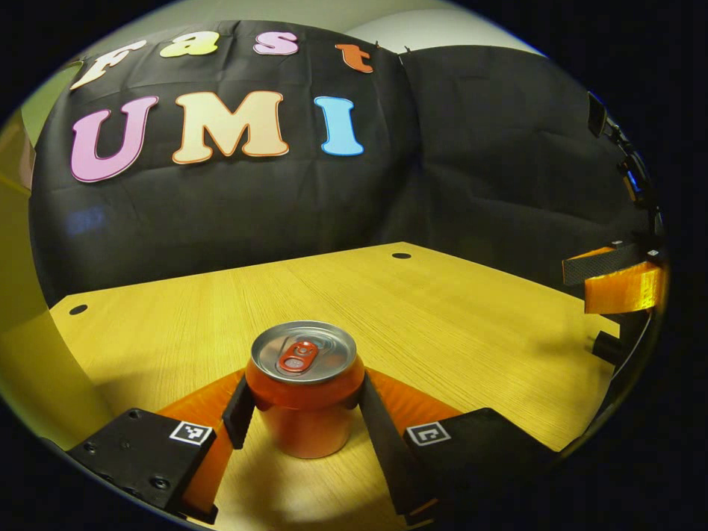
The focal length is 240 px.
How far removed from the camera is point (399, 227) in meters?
0.892

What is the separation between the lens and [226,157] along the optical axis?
1.699 ft

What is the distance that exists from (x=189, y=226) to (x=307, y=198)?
0.362 meters

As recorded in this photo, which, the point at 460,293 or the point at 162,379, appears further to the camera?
the point at 460,293

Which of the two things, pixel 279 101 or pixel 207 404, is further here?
pixel 279 101

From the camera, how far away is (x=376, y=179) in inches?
31.36

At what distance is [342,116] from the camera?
674 millimetres

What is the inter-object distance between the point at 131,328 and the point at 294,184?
60.0cm

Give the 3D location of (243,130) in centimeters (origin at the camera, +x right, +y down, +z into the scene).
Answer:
(-29.5, -45.1, 52.2)

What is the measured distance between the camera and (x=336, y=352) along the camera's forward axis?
11.2 centimetres

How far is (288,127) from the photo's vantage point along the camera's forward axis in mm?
593

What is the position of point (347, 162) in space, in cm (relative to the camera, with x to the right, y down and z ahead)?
(-0.8, -39.2, 72.7)

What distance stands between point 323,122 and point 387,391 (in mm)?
820

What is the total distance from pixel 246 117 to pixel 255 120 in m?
0.032

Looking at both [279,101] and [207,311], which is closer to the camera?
[207,311]

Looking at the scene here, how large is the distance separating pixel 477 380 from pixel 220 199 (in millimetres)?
687

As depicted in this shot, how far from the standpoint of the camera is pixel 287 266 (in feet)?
1.886

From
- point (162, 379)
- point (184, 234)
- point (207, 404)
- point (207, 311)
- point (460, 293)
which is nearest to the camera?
point (207, 404)

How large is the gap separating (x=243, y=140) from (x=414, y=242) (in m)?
0.747

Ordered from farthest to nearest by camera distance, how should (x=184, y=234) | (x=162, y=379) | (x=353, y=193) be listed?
(x=353, y=193) → (x=184, y=234) → (x=162, y=379)

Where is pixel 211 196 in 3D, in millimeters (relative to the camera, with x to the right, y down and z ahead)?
(-373, -218, 524)

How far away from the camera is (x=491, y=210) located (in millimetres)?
757

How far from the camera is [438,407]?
0.302ft
